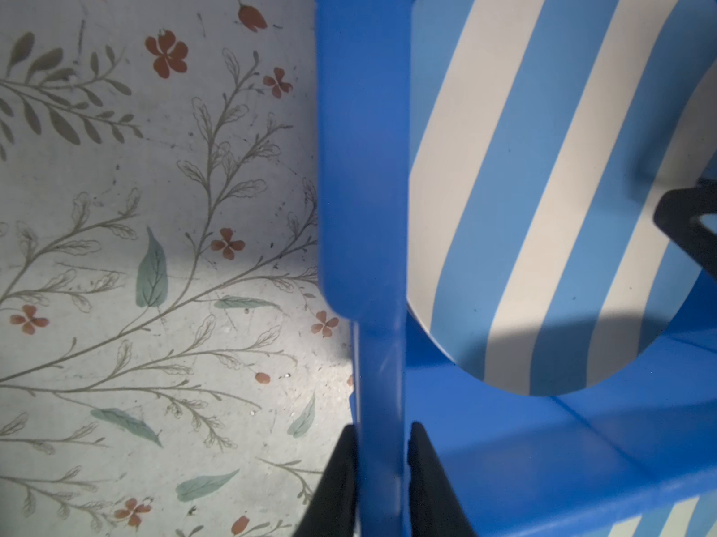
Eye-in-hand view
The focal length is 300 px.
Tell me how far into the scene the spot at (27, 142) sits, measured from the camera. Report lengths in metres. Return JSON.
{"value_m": 0.135}

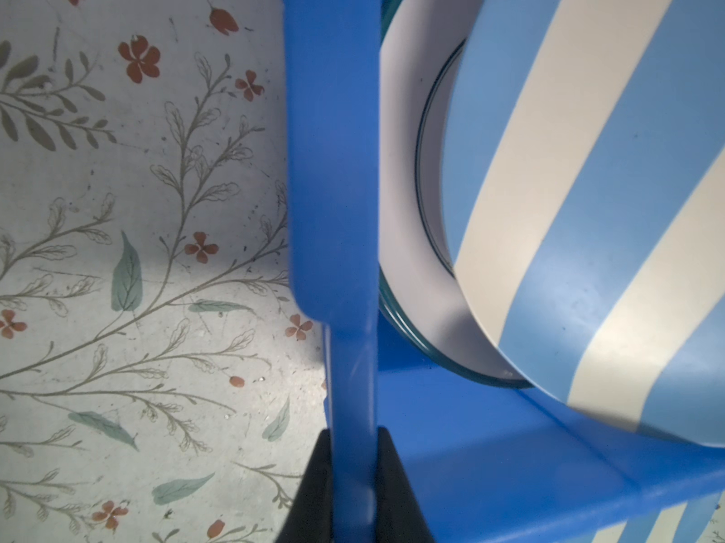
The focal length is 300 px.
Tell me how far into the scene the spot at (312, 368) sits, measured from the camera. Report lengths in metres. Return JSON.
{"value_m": 0.173}

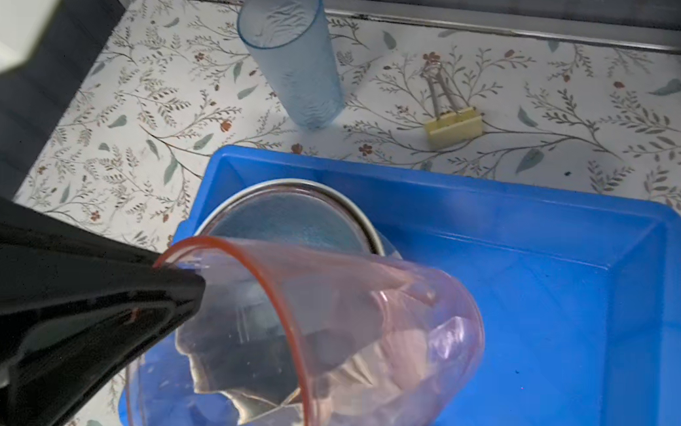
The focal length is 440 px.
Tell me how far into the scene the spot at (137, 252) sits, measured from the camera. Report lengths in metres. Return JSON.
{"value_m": 0.134}

